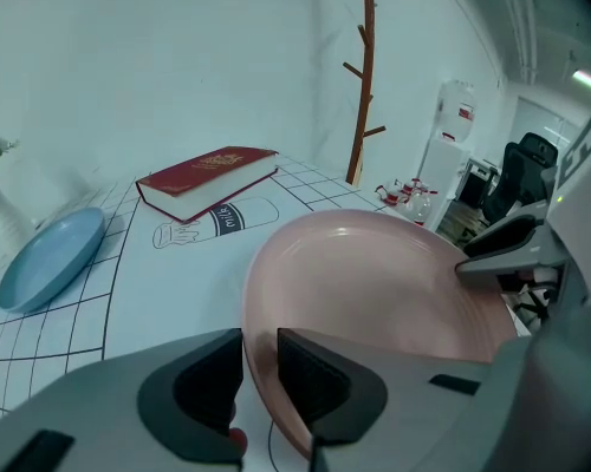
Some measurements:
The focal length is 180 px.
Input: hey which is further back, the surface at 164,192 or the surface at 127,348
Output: surface at 164,192
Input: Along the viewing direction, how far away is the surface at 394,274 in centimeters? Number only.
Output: 17.6
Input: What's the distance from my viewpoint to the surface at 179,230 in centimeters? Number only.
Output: 22.3
